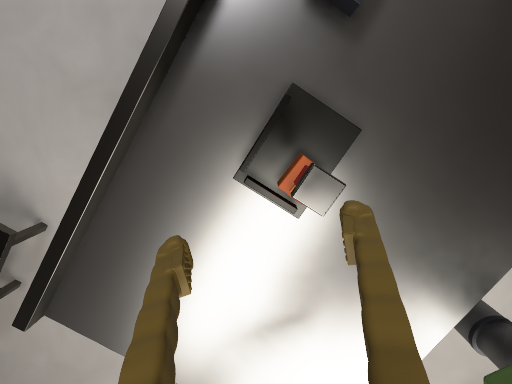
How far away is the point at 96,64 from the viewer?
1.31 metres

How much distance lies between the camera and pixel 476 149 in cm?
48.1

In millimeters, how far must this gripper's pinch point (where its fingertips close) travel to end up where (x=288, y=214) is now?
354

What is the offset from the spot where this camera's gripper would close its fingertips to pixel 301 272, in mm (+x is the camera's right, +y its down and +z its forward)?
(90, 140, 377)

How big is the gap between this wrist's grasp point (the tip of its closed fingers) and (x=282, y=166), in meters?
0.33

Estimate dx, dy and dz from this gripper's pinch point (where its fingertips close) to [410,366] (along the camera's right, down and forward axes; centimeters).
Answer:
(2.9, 1.1, -11.2)

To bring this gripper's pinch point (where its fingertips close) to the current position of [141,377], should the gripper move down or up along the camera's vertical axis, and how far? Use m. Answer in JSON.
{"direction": "down", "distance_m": 0.024}

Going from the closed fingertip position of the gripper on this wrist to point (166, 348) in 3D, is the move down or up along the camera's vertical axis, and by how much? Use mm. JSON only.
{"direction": "down", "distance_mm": 22}

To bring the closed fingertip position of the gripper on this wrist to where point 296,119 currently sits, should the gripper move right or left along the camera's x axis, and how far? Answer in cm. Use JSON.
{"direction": "right", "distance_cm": 6.6}

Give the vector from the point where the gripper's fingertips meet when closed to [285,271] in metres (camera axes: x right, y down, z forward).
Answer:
(0.056, 0.138, 0.378)

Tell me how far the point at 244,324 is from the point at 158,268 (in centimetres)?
51.1

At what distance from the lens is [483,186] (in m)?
0.50

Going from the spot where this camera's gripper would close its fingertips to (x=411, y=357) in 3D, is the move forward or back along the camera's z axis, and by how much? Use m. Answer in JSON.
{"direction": "back", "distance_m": 0.110}

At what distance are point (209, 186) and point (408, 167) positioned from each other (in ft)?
1.24

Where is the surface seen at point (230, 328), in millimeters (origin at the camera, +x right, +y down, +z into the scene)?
(-57, 304, 585)

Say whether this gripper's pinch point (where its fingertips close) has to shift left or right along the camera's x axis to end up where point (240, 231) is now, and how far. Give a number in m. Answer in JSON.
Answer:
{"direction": "left", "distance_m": 0.037}

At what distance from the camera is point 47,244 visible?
5.069 ft

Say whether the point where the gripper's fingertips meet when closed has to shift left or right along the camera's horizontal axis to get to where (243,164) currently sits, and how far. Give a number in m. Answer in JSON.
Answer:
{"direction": "left", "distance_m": 0.027}

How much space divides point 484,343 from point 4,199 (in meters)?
2.27

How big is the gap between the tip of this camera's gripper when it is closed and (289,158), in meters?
0.33
